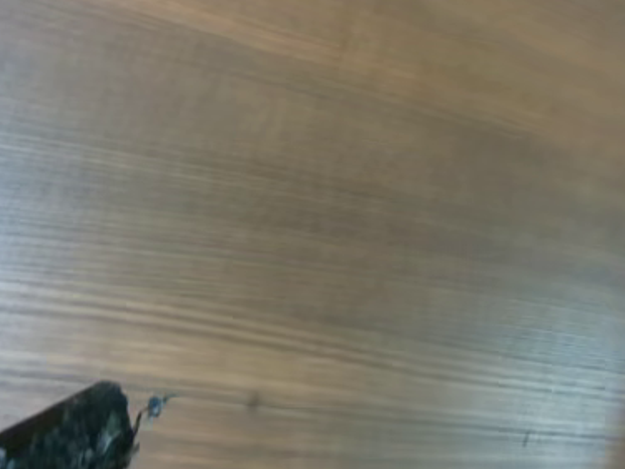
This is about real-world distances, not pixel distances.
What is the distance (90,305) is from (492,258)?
18.1 centimetres

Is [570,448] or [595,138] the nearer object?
[570,448]

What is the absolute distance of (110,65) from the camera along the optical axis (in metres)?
0.236

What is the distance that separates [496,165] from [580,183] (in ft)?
0.192

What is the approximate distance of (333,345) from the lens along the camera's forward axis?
0.235 meters

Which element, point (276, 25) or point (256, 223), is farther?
point (276, 25)

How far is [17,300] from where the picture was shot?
209 mm

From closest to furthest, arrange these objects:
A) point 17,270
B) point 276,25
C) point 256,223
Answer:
point 17,270 → point 256,223 → point 276,25

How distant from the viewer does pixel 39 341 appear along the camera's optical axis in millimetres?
209

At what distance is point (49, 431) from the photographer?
0.080 metres

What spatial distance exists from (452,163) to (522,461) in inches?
5.91

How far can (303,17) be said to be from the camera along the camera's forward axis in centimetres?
26.6

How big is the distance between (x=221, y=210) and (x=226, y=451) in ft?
0.315

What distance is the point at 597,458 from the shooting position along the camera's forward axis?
0.848ft

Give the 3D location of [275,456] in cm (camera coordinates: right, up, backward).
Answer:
(-1.4, -8.8, -22.0)

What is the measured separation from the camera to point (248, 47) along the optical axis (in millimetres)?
254

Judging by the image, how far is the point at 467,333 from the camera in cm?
25.4

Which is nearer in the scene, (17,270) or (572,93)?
(17,270)

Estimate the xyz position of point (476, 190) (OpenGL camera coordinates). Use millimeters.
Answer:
(85, 23, -272)

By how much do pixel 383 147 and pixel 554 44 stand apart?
0.467 ft

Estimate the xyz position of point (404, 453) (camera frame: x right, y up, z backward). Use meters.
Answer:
(0.041, -0.096, -0.234)

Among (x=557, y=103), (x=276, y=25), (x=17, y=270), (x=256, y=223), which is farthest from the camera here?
(x=557, y=103)

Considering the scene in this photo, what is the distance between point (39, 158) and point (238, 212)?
7.6 cm
